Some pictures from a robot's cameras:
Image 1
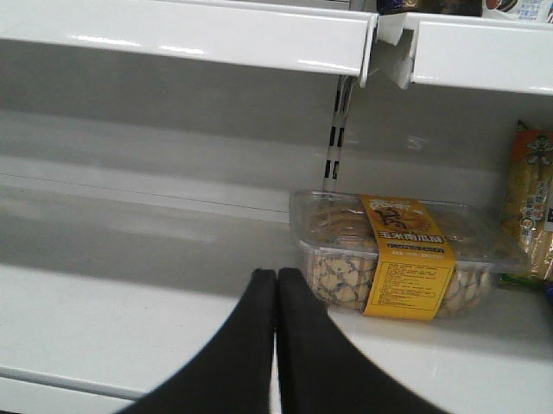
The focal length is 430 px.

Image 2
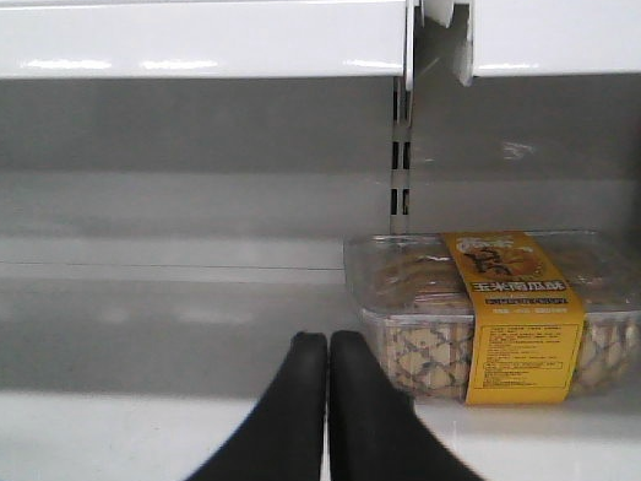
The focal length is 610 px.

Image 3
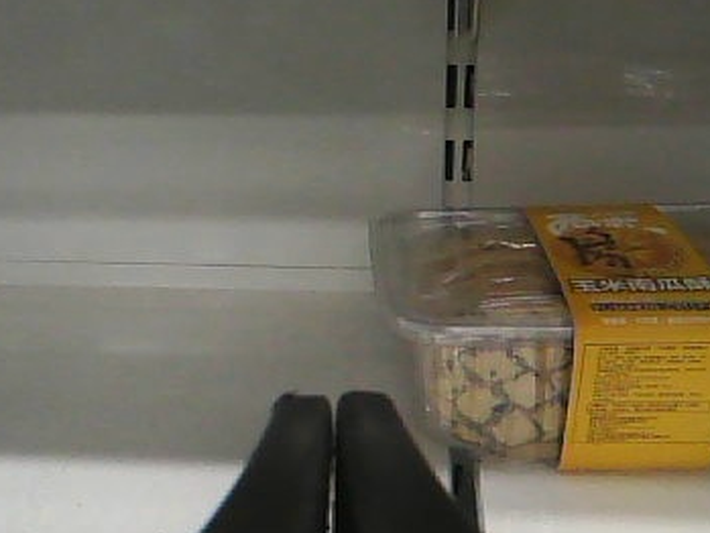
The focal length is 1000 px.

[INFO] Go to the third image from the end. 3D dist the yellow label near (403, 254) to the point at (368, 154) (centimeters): 22.1
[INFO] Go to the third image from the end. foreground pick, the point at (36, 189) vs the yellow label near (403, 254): yellow label near (403, 254)
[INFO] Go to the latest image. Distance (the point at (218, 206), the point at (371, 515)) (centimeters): 59.5
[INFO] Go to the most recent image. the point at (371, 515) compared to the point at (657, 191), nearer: point at (371, 515)
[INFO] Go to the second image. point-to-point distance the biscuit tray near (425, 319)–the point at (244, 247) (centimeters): 28.7
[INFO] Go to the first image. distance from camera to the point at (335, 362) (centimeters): 7.2
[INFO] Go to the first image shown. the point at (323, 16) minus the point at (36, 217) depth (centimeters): -39.2
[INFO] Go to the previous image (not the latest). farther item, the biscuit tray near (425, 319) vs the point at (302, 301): point at (302, 301)
